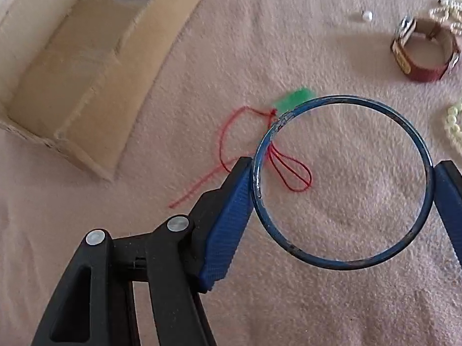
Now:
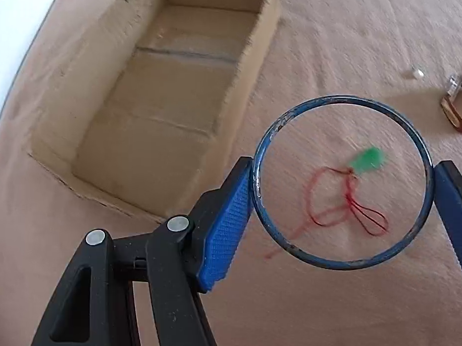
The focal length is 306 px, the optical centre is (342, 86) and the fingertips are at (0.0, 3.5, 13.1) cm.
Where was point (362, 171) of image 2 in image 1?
[287, 114]
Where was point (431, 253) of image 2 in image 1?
[367, 220]
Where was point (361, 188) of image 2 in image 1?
[284, 133]
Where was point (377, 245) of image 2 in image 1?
[298, 204]
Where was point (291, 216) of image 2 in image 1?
[201, 161]
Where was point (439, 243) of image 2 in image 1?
[378, 209]
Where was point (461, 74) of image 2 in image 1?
[416, 17]
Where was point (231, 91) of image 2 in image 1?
[144, 12]
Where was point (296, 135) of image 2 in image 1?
[219, 71]
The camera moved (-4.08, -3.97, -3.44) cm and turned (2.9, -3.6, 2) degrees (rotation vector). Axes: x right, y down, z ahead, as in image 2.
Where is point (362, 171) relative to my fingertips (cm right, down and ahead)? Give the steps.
Same point in image 1: (287, 114)
Lens distortion: small
Corrected for the turn = (287, 114) rotated by (-2.9, 3.6, -2) degrees = (308, 131)
Disparity in x = 308 - 362 = -54 px
Pixels from centre = 308 - 342 = -34 px
Depth = (focal length * move right - pixels from centre * move ahead) / disparity = (306 * (-4.08) - (-34) * (-3.44)) / (-54) = (-1248.48 - 116.96) / (-54) = -1365.44 / (-54) = 25.3 cm
Right of the camera: about 1.7 cm
Down from the camera: about 7.3 cm
From the fingertips = (right, down, depth) - fingertips = (1.7, 7.3, 25.3) - (0.0, 3.5, 13.1) = (1.7, 3.8, 12.2) cm
Between the fingers? no
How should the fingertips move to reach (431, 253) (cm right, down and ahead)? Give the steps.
Same point in image 1: (367, 220)
Lens distortion: too large to triangulate
Depth: about 21.1 cm
Right of the camera: about 7.1 cm
Down from the camera: about 13.4 cm
From the fingertips = (right, down, depth) - fingertips = (7.1, 13.4, 21.1) - (0.0, 3.5, 13.1) = (7.1, 9.9, 8.0) cm
Between the fingers? no
